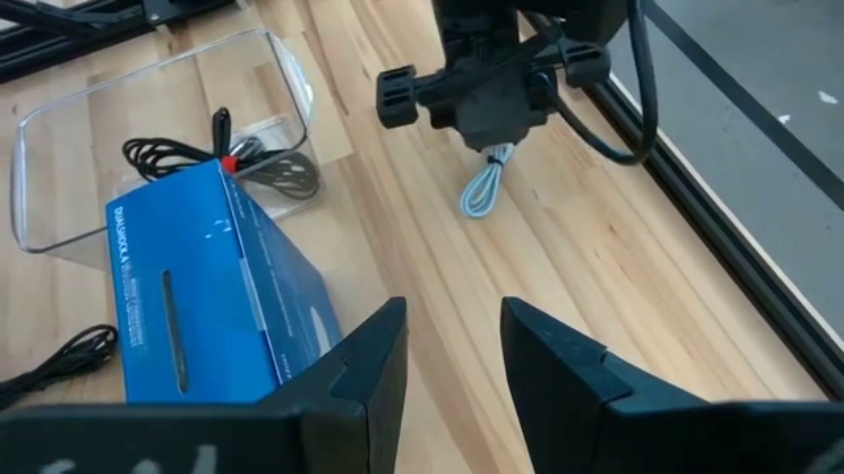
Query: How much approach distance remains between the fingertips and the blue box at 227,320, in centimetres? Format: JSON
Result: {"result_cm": 6.8}
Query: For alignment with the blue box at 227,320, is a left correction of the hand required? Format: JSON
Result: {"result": true}
